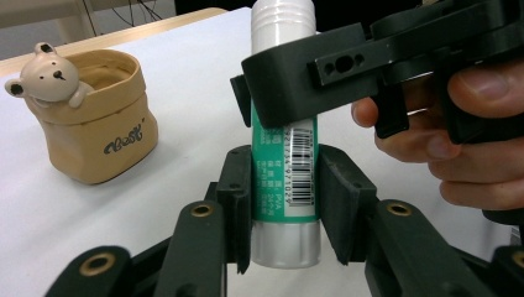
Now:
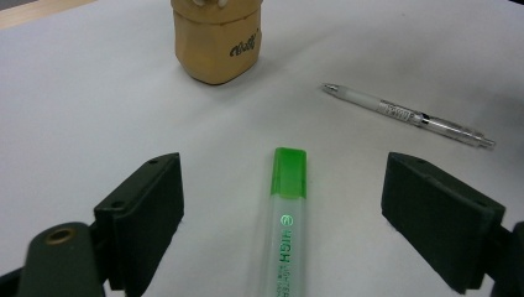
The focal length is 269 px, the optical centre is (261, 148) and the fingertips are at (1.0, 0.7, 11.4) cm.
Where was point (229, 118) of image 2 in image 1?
[101, 229]
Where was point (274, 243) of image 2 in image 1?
out of view
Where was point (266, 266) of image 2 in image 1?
out of view
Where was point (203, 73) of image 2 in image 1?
[75, 174]
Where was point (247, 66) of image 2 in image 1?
[137, 158]
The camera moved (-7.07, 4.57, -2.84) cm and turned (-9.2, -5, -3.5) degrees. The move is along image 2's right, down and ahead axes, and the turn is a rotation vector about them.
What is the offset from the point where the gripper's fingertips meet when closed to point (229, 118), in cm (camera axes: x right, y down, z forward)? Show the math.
Match in image 1: (101, 229)
Lens distortion: small
With the camera's turn undone = (101, 229) rotated by (9.2, 5, 3.5) degrees = (133, 173)
Disparity in x = 133 − 229 = -96 px
Pixels from centre = 133 − 261 = -128 px
Depth = (focal length × move right − pixels from centre × move ahead) ÷ disparity = (269 × (-7.07) − (-128) × (-2.84)) ÷ (-96) = (-1901.83 − 363.52) ÷ (-96) = -2265.35 ÷ (-96) = 23.6 cm
Right of the camera = (x − centre x) × depth ÷ focal length = (229 − 261) × 23.6 ÷ 269 = -2.8 cm
Down from the camera = (y − centre y) × depth ÷ focal length = (118 − 148) × 23.6 ÷ 269 = -2.6 cm
From the fingertips = (right, down, depth) − fingertips = (-2.8, -2.6, 23.6) − (1.0, 0.7, 11.4) = (-3.8, -3.3, 12.2) cm
Between the fingers? no
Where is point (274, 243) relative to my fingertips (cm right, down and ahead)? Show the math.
Match in image 1: out of view, so can't triangulate
Depth by eye ≈ 15.9 cm
Right of the camera = (x − centre x) × depth ÷ focal length = (274 − 261) × 15.9 ÷ 269 = 0.8 cm
Down from the camera = (y − centre y) × depth ÷ focal length = (243 − 148) × 15.9 ÷ 269 = 5.6 cm
From the fingertips = (right, down, depth) − fingertips = (0.8, 5.6, 15.9) − (1.0, 0.7, 11.4) = (-0.2, 4.9, 4.5) cm
Between the fingers? no
